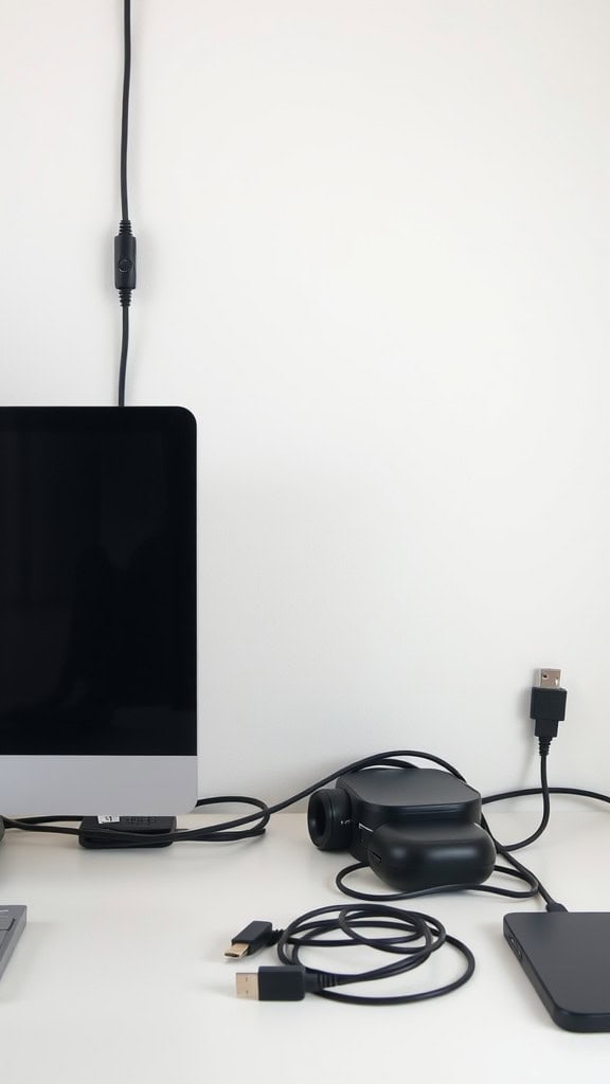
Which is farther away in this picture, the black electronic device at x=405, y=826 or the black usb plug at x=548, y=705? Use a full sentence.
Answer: Looking at the black electronic device at x=405, y=826 and the black usb plug at x=548, y=705, the one further back is the black usb plug.
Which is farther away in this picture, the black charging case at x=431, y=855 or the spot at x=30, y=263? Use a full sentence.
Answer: Looking at the black charging case at x=431, y=855 and the spot at x=30, y=263, the one further back is the spot at x=30, y=263.
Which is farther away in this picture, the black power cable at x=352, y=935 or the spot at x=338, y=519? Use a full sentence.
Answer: Looking at the black power cable at x=352, y=935 and the spot at x=338, y=519, the one further back is the spot at x=338, y=519.
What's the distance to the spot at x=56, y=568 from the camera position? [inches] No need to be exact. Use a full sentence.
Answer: Looking through the camera, the spot at x=56, y=568 is about 34 in away.
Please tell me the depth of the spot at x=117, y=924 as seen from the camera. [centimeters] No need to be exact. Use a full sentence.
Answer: The spot at x=117, y=924 has a depth from the camera of 83 cm.
